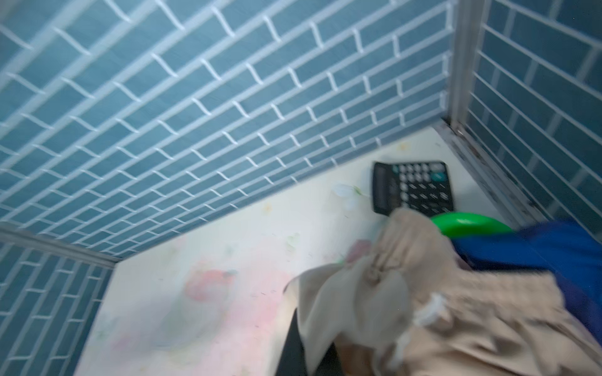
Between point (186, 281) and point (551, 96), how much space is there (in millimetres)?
836

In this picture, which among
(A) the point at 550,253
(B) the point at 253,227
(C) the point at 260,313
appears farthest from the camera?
(B) the point at 253,227

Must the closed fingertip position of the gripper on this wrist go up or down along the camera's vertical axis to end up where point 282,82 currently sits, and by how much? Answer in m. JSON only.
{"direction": "up", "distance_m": 0.255}

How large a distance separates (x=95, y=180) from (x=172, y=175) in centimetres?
17.7

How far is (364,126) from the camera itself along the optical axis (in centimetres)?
50.6

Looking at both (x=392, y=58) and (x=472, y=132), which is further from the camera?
(x=472, y=132)

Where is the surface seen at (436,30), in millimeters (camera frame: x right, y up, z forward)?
(228, 269, 369)

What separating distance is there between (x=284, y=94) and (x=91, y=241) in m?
0.799

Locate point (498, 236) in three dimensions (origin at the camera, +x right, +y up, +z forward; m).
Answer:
(0.220, -0.044, 0.242)

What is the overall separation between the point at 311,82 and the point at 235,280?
1.517 ft

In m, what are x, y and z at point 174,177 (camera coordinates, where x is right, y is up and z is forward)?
(-0.346, 0.042, 0.556)

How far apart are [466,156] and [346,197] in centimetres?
26.5

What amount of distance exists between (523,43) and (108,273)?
125.8 centimetres

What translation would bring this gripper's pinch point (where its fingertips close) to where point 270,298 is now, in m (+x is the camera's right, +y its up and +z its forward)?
(-0.076, -0.162, 0.372)

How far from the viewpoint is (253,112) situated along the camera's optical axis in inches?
17.79

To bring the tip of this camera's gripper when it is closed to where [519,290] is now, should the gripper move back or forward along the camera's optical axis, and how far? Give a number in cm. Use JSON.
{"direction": "forward", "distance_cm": 7.2}

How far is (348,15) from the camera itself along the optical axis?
340 mm

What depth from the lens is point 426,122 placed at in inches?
20.43

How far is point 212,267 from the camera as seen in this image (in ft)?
1.917

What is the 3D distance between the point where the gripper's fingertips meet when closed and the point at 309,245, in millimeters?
398

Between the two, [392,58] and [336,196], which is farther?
[336,196]

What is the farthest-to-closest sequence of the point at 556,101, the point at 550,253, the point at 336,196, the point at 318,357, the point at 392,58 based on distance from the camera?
the point at 336,196, the point at 392,58, the point at 556,101, the point at 550,253, the point at 318,357

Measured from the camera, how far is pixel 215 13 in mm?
322

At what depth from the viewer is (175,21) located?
0.321m

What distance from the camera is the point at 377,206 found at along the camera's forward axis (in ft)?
1.392

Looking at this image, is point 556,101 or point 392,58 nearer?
point 556,101

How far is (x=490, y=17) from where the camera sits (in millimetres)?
350
